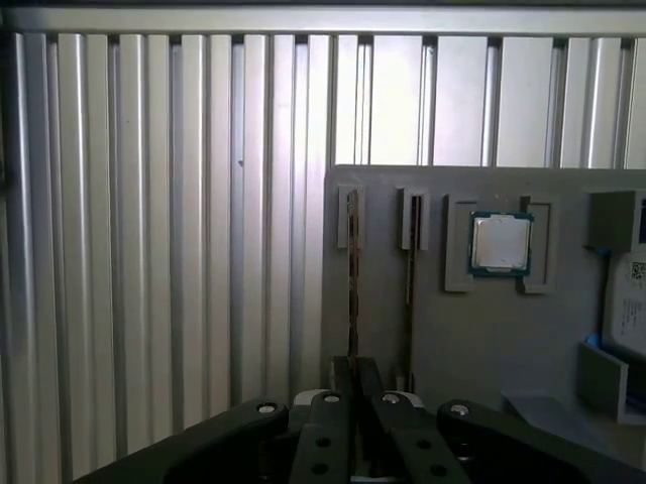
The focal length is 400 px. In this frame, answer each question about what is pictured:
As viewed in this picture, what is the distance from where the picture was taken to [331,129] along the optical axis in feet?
0.812

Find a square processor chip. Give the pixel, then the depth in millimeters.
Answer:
(502, 245), 231 millimeters

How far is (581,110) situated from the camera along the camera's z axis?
240mm

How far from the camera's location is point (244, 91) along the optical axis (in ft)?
0.813

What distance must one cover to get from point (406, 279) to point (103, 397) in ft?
0.712

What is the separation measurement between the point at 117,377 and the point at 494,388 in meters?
0.247

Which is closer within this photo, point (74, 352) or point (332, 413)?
point (332, 413)

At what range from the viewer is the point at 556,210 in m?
0.229

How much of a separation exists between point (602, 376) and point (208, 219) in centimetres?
25.1

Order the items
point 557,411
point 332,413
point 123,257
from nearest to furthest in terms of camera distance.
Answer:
1. point 332,413
2. point 557,411
3. point 123,257

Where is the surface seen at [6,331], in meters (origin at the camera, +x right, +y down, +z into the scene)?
(-0.214, 0.058, 0.267)

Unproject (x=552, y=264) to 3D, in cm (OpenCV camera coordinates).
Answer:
(13.4, 1.1, 23.2)

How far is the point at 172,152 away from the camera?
0.831 feet

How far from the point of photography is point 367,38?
9.59 inches

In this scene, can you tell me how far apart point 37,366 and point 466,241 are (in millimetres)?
293

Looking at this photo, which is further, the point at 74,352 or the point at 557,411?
the point at 74,352

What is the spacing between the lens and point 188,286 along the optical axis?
0.849 ft

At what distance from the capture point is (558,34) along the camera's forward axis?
0.238m
